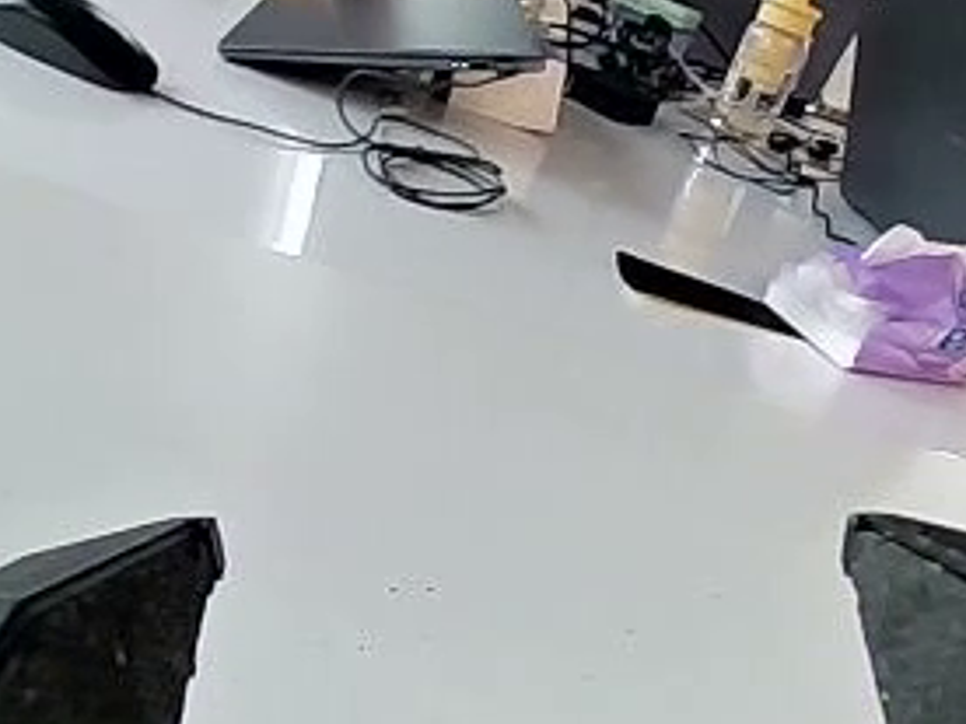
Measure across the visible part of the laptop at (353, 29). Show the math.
Physical span ≈ 23.7 cm
Opposite edges: (232, 29), (537, 29)
Apparent span = 537 - 232 = 305 px
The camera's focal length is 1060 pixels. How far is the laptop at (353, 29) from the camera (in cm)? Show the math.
Depth = focal length * physical span / apparent span = 1060 * 23.7 / 305 = 82.4 cm
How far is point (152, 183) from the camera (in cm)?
51.8
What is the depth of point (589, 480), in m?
0.416
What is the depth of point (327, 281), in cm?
48.5
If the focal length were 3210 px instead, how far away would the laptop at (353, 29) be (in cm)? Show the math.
Depth = focal length * physical span / apparent span = 3210 * 23.7 / 305 = 249.4 cm
